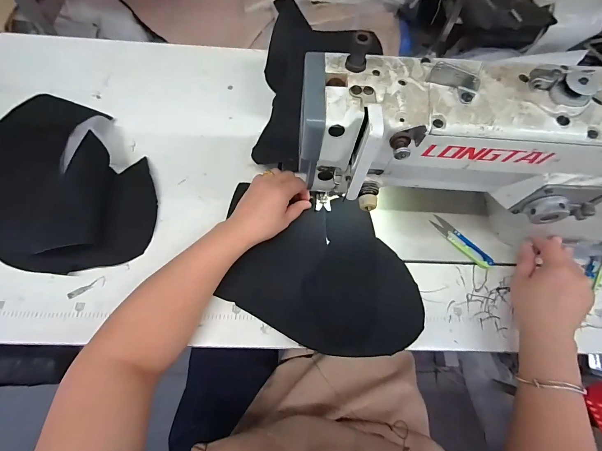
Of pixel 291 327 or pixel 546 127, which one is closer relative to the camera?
pixel 546 127

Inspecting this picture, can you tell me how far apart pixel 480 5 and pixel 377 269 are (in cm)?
120.8

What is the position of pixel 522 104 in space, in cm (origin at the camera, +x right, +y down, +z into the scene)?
(18.5, -10.1, 25.8)

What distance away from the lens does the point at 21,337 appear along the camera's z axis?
390mm

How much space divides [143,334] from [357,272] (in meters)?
0.265

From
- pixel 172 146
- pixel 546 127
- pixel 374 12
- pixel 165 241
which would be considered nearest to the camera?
pixel 546 127

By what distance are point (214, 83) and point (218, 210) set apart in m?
0.254

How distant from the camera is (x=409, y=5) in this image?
4.205 ft

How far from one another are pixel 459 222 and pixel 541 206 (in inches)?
6.02

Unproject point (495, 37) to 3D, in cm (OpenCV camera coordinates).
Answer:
(74.1, -71.8, 117.5)

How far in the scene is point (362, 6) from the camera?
128.3 cm

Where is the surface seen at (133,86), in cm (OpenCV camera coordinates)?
(-29.3, -24.4, 54.0)

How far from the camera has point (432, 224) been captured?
0.466 m

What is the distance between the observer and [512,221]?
1.479 ft

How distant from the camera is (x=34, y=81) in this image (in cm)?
53.0

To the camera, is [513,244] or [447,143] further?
[513,244]

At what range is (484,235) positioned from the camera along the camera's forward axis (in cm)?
46.2

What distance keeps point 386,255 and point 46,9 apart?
1081 millimetres

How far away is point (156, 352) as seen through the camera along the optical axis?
31.8 centimetres

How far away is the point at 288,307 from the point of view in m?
0.405

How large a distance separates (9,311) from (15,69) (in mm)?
421

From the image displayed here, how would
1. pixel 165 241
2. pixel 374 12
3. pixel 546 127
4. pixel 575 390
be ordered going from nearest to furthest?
1. pixel 546 127
2. pixel 575 390
3. pixel 165 241
4. pixel 374 12

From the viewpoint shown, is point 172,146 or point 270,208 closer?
point 270,208
